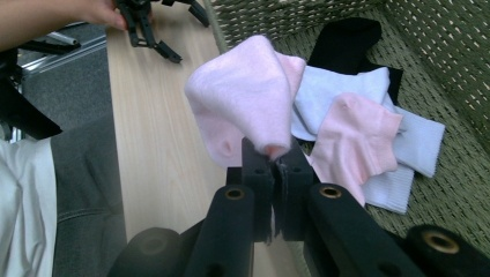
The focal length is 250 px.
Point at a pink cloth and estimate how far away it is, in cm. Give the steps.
Pixel: (353, 156)
Opposite edges: (320, 129), (395, 167)
Size in pixels = √((395 − 320)² + (167 − 129)²) = 84 px
Real size ≈ 8.5 cm
Depth = focal length × real size ÷ size in pixels = 250 × 8.5 ÷ 84 = 25.3 cm
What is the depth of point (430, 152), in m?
0.28
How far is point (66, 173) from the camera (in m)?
0.42
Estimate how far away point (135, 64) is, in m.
0.40
